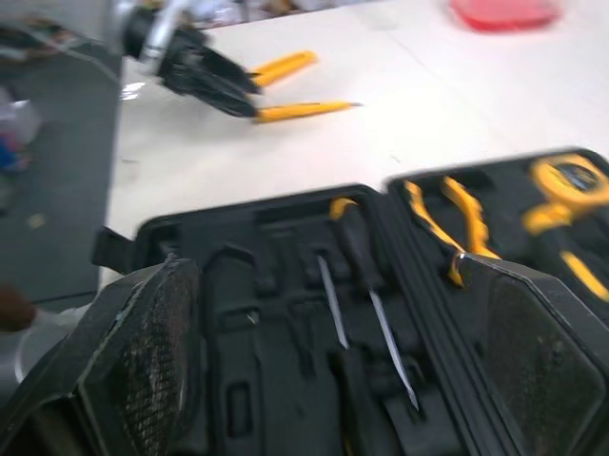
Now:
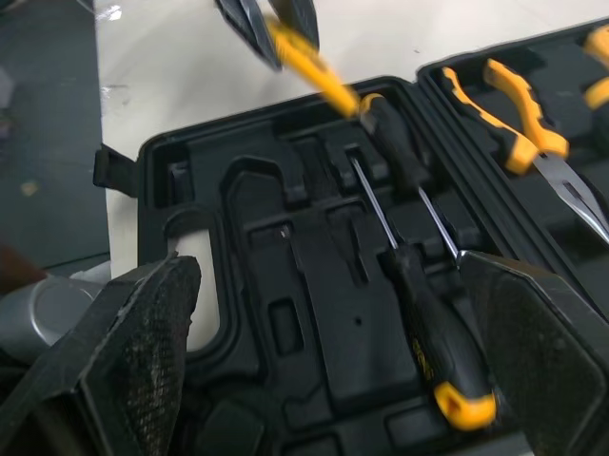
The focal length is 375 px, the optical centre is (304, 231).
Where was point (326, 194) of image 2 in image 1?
[293, 287]
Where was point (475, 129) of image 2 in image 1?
[426, 242]
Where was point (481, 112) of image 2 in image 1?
[433, 226]
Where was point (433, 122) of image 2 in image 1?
[392, 231]
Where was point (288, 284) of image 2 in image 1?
[247, 369]
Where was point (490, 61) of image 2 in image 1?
[447, 178]
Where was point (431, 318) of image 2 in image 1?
[363, 417]
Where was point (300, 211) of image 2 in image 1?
[267, 300]
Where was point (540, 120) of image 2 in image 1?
[484, 240]
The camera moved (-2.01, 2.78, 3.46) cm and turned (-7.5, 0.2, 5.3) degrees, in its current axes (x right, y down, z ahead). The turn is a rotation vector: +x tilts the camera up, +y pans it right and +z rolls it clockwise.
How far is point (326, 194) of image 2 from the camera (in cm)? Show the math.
Match in image 1: (293, 287)
Lens distortion: small
Corrected for the turn = (293, 287) rotated by (7.5, -0.2, -5.3) degrees = (295, 238)
Parallax in y = 238 - 194 = 44 px
Pixels from centre = 238 - 231 = 7 px
Depth = (focal length · move down - pixels from centre · move ahead) / parallax = (375 · 2.78 - 7 · 3.46) / 44 = (1042.5 - 24.22) / 44 = 1018.28 / 44 = 23.1 cm
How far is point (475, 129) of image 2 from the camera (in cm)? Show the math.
Match in image 1: (426, 242)
Lens distortion: small
Corrected for the turn = (426, 242) rotated by (7.5, -0.2, -5.3) degrees = (424, 182)
Parallax in y = 182 - 129 = 53 px
Pixels from centre = 182 - 231 = -49 px
Depth = (focal length · move down - pixels from centre · move ahead) / parallax = (375 · 2.78 - (-49) · 3.46) / 53 = (1042.5 - (-169.54)) / 53 = 1212.04 / 53 = 22.9 cm
